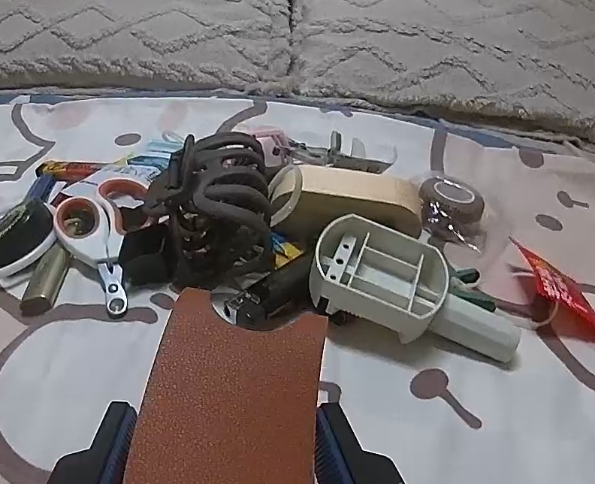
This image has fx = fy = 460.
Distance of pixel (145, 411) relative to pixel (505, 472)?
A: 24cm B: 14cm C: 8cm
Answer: B
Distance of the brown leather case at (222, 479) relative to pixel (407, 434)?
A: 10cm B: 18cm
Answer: A
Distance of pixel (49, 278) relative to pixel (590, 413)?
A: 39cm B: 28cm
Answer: B
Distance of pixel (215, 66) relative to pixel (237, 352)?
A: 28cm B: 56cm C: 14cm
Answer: B
